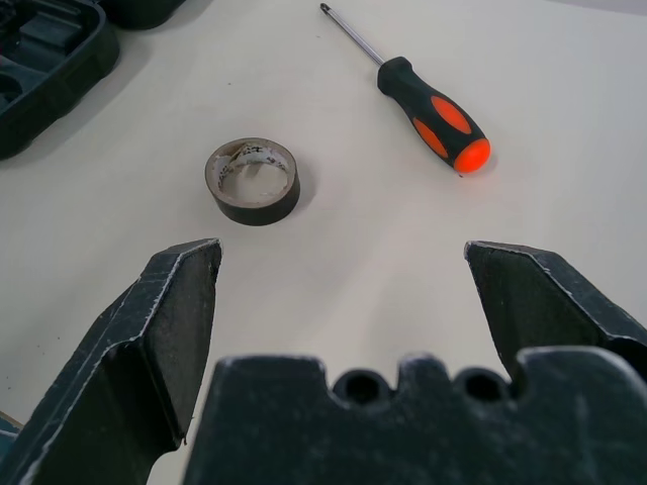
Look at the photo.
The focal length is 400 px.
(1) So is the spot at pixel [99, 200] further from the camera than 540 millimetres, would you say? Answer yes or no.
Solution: No
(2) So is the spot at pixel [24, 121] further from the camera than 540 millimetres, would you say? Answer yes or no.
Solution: No
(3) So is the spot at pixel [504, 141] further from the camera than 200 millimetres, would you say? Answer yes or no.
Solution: Yes
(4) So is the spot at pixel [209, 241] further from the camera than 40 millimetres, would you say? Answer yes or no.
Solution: Yes
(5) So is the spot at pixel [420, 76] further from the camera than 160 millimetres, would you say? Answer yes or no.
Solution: Yes
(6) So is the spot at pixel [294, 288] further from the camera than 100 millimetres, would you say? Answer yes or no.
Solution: Yes
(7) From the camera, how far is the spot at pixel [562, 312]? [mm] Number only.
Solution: 66
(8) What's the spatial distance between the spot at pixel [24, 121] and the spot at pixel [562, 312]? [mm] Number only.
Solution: 313
